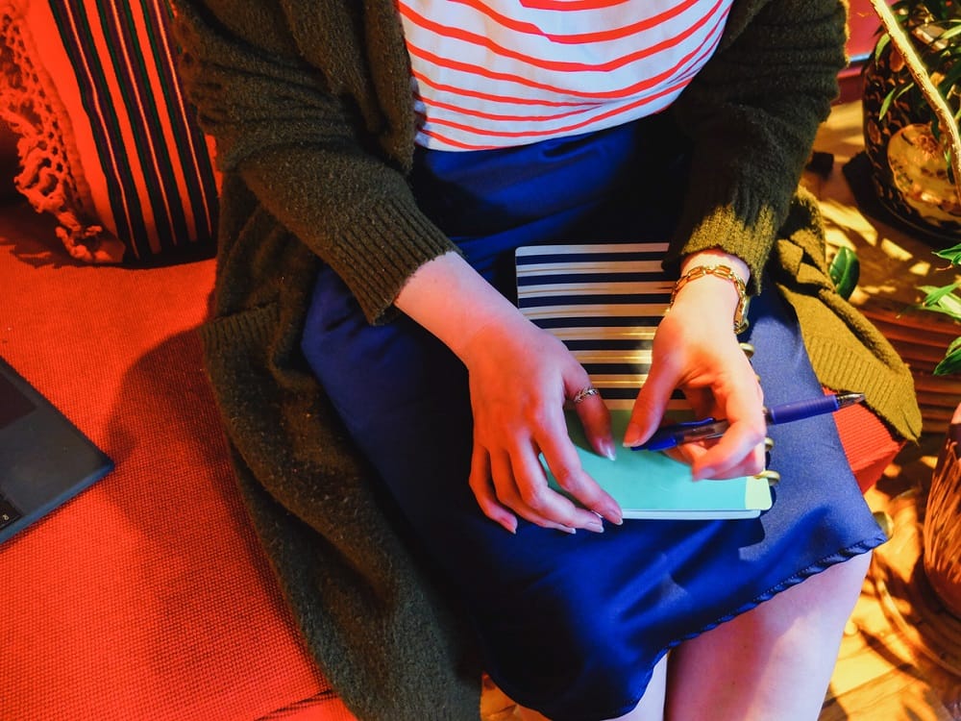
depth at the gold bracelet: 74.4 cm
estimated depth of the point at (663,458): 69.6 cm
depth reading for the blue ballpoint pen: 69.0 cm
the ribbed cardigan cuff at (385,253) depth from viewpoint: 71.9 cm
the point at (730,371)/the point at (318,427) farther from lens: the point at (318,427)
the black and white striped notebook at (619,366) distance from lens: 72.9 cm
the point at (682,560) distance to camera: 70.1 cm
